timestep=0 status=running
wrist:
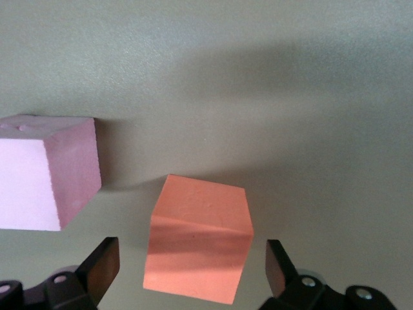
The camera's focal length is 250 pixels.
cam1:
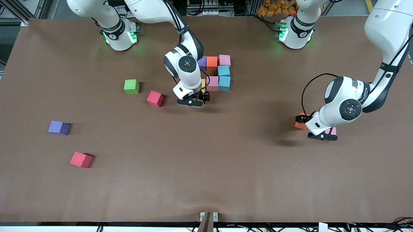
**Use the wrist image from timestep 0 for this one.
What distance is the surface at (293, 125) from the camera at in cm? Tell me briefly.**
Estimated at 18.4 centimeters.

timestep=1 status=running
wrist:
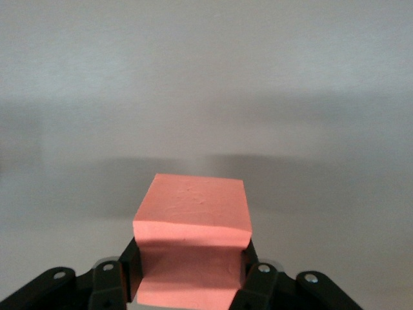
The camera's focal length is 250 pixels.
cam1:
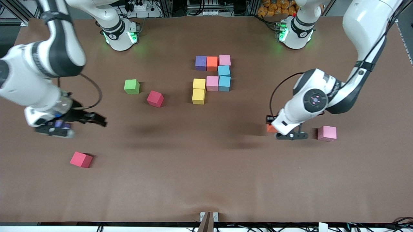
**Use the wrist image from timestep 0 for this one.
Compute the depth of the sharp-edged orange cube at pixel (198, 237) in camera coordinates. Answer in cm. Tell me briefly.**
Around 15.0 centimeters.

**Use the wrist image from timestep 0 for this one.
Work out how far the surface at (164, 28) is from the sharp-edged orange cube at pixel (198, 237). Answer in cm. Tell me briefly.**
Estimated: 13.7 centimeters.

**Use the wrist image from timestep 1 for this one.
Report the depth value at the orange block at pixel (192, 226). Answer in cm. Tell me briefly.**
Roughly 12.6 centimeters from the viewpoint.

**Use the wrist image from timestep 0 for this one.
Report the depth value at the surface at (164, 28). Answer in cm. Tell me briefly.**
Somewhere near 16.6 centimeters.

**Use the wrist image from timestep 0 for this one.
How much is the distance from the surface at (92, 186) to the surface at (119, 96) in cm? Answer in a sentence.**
They're about 7.2 centimeters apart.

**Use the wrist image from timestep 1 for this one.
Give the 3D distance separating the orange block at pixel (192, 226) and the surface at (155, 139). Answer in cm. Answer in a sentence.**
It's about 16.8 centimeters.

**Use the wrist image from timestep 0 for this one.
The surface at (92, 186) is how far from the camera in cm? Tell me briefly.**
Close to 19.2 centimeters.

